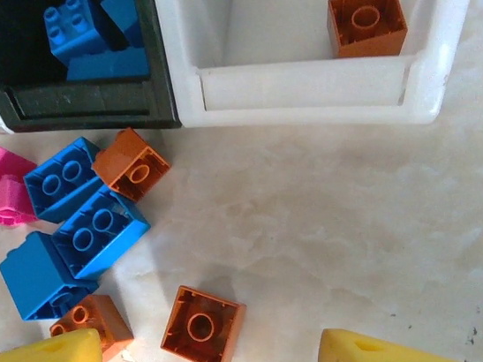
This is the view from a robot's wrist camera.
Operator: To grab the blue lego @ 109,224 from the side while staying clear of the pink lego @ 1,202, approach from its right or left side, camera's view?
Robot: Right.
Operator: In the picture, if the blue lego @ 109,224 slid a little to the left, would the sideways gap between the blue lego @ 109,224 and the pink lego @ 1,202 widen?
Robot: No.
